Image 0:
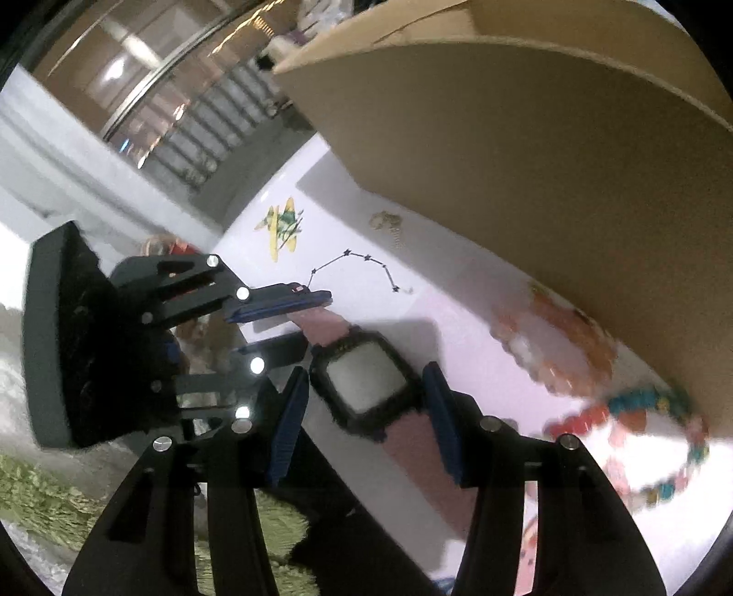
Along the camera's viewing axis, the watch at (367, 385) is 4.1in out.
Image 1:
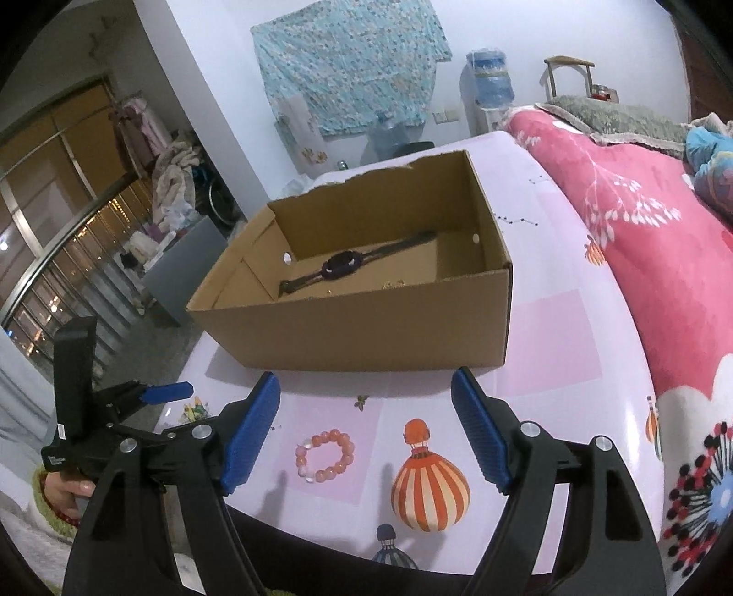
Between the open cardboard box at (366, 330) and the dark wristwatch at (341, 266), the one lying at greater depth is the dark wristwatch.
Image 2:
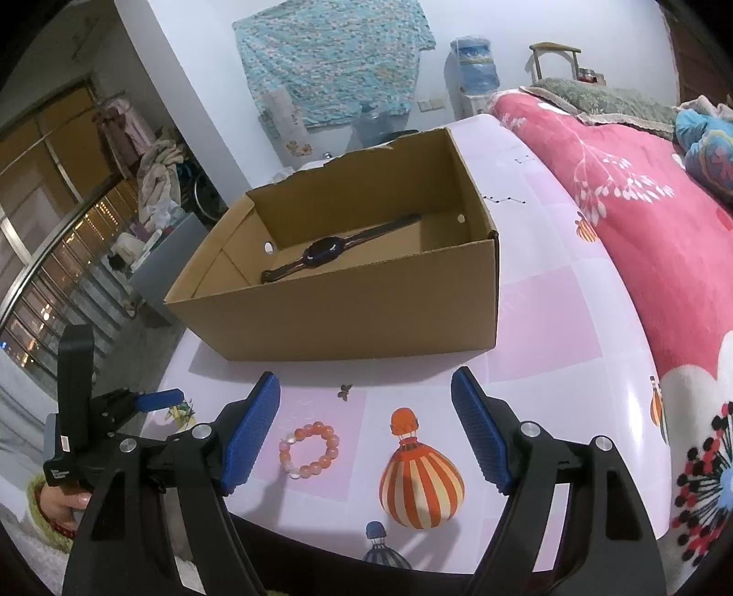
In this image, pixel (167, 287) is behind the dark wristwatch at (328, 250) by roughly 37.4in.
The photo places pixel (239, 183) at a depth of 63.3in.
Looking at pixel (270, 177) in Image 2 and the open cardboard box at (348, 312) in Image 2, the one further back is pixel (270, 177) in Image 2.
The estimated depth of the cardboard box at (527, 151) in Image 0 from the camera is 2.4in.
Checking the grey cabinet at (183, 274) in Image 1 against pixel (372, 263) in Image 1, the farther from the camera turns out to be the grey cabinet at (183, 274) in Image 1.
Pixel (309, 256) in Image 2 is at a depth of 14.4in.
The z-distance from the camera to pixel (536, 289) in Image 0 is 4.5in.
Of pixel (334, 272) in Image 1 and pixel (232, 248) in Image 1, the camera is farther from pixel (334, 272) in Image 1.
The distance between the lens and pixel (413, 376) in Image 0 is 4.2in.
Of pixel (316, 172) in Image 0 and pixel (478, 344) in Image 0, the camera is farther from pixel (316, 172) in Image 0.
